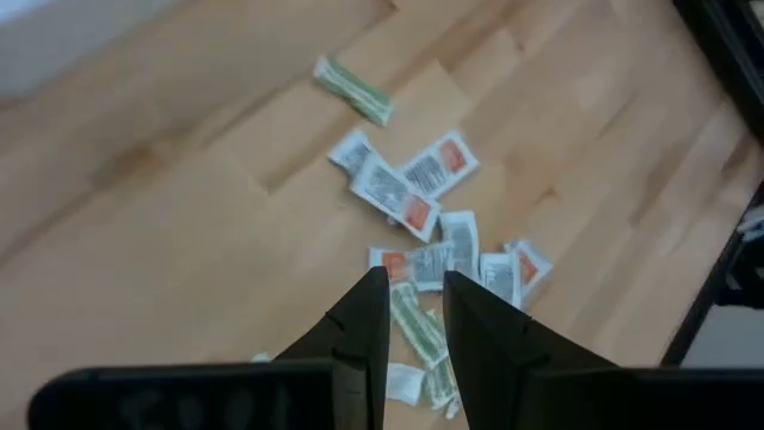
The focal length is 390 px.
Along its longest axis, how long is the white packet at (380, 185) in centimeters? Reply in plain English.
Estimated 6.1 centimetres.

